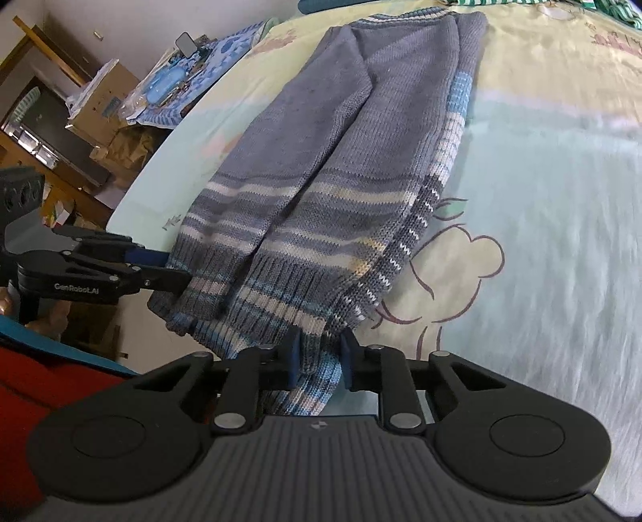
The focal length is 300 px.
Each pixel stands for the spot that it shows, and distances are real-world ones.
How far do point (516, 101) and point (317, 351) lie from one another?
9.97 inches

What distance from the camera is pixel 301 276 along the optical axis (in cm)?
18.3

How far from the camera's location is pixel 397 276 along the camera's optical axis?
0.174 meters

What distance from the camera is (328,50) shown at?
316 mm

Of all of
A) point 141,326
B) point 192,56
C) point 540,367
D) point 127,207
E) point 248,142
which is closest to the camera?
point 540,367

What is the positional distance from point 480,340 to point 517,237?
0.219ft

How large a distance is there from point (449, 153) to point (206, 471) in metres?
0.209

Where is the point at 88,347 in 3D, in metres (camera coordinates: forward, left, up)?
(1.373, 1.419, -0.535)

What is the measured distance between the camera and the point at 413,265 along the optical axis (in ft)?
0.568

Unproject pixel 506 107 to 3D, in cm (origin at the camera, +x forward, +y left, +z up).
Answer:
(19.1, -15.7, 12.9)

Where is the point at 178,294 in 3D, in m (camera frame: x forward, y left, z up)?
(0.226, 0.116, -0.028)

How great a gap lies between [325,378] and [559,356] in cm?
12.6

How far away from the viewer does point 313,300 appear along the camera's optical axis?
0.164 metres

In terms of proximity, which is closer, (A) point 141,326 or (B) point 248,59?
(B) point 248,59

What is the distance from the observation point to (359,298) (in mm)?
153

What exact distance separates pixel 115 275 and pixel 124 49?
1838 millimetres

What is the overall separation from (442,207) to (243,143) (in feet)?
0.683

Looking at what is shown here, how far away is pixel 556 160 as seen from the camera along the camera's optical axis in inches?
6.10

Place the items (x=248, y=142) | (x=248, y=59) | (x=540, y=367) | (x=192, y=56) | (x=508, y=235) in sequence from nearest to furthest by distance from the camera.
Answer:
(x=540, y=367) < (x=508, y=235) < (x=248, y=142) < (x=248, y=59) < (x=192, y=56)

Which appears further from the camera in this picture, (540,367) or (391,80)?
(391,80)

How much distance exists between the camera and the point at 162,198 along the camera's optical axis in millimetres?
360

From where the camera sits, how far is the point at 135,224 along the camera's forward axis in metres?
0.370

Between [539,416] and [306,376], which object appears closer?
[539,416]
